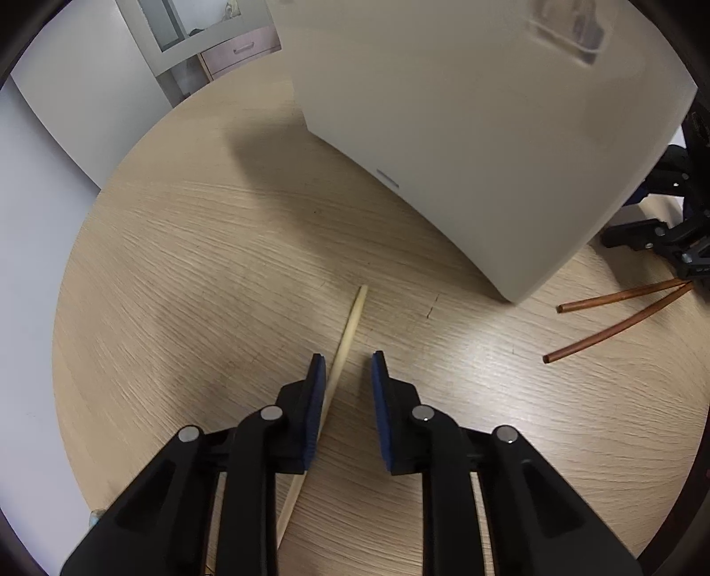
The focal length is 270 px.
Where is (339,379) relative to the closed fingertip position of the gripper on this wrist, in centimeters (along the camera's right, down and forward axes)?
(-0.6, 0.7, 0.6)

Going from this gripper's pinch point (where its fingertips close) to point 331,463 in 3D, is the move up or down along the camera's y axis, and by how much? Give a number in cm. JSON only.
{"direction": "down", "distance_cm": 5.0}

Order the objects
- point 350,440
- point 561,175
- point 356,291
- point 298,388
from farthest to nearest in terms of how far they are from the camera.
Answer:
point 356,291 → point 350,440 → point 298,388 → point 561,175

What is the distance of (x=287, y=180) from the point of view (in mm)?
193

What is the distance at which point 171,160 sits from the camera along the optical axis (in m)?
0.240

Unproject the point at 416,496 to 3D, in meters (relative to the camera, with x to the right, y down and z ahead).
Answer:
(0.033, 0.100, 0.109)

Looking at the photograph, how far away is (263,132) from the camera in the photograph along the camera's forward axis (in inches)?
8.89

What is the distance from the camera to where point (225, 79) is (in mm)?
319

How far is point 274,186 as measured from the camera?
0.192 m

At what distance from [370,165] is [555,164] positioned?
0.419 feet

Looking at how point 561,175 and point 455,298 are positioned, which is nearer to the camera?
point 561,175

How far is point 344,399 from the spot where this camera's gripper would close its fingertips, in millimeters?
17

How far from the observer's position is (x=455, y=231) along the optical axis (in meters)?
0.140

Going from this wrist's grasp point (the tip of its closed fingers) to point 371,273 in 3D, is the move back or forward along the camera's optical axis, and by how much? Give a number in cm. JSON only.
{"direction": "forward", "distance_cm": 2.5}

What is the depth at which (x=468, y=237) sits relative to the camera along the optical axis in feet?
0.436

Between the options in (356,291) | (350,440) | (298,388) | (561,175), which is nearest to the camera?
(561,175)

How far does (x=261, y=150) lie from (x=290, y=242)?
0.379 feet

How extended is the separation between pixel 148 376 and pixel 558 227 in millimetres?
246

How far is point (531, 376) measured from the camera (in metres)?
0.122

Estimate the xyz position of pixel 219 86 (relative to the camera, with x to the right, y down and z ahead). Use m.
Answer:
(-0.220, -0.353, 0.310)

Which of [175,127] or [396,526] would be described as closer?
[396,526]

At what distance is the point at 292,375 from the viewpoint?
14.0 centimetres

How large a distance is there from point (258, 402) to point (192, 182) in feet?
0.695

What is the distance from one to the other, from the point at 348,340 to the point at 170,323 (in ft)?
0.418

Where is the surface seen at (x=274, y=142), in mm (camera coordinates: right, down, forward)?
(-71, -145, 216)

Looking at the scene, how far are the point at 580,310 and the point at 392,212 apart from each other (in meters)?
0.142

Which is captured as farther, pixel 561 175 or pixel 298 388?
pixel 298 388
